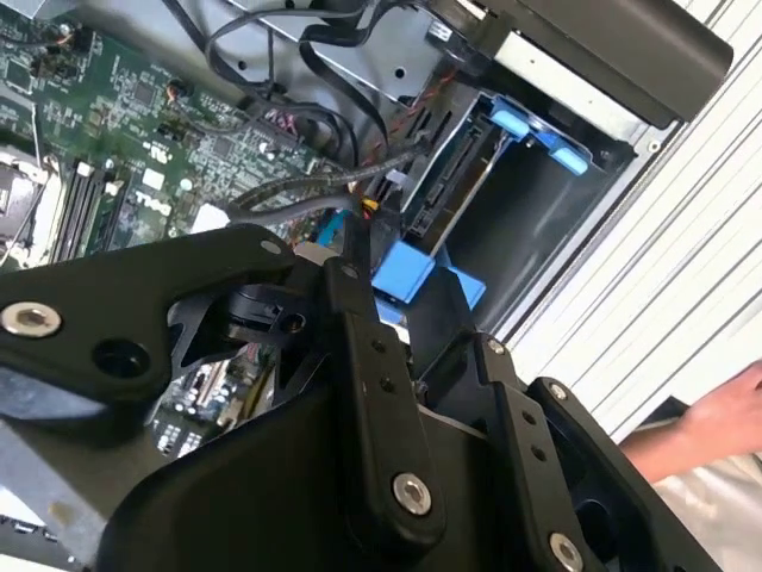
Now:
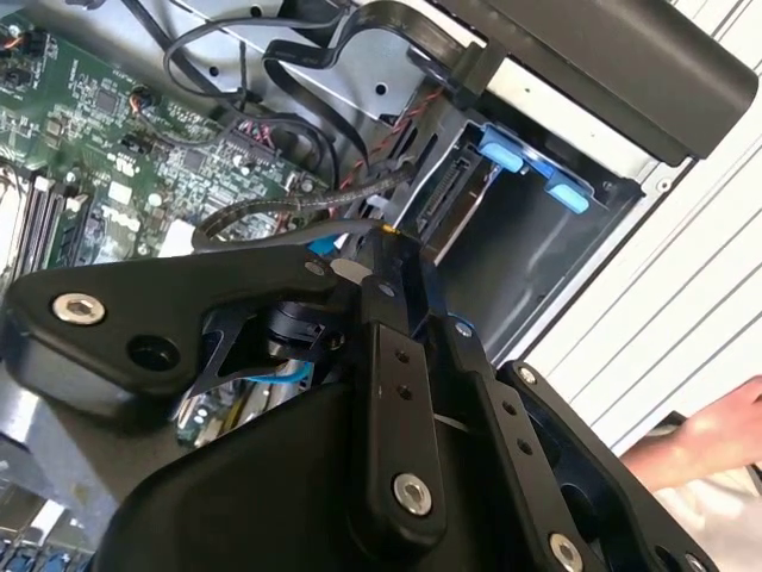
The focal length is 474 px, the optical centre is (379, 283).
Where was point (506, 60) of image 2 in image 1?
[512, 33]
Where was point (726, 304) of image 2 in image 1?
[723, 285]
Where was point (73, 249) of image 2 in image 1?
[108, 233]
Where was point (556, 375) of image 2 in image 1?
[562, 356]
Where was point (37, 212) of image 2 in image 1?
[77, 198]
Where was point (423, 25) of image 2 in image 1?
[446, 1]
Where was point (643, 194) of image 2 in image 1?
[636, 155]
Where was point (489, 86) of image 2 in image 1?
[498, 57]
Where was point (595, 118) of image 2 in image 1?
[592, 86]
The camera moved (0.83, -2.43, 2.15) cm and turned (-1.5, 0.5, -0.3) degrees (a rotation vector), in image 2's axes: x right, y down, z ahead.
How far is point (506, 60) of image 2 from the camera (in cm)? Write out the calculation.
In image 1: (512, 33)
Lens distortion: small
With the camera's turn undone = (512, 33) rotated by (1.5, -0.5, 0.3) degrees = (511, 18)
Shift in y = 18 - 60 = -42 px
Pixels from centre = 18 - 283 = -265 px
Depth = (focal length * move down - pixels from centre * move ahead) / shift = (474 * (-2.43) - (-265) * 2.15) / (-42) = (-1151.82 - (-569.75)) / (-42) = -582.07 / (-42) = 13.9 cm
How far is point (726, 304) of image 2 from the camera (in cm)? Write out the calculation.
In image 1: (723, 285)
Lens distortion: small
With the camera's turn undone = (723, 285) rotated by (1.5, -0.5, 0.3) degrees = (717, 274)
Shift in y = 274 - 304 = -30 px
Pixels from centre = 274 - 283 = -9 px
Depth = (focal length * move down - pixels from centre * move ahead) / shift = (474 * (-2.43) - (-9) * 2.15) / (-30) = (-1151.82 - (-19.35)) / (-30) = -1132.47 / (-30) = 37.7 cm
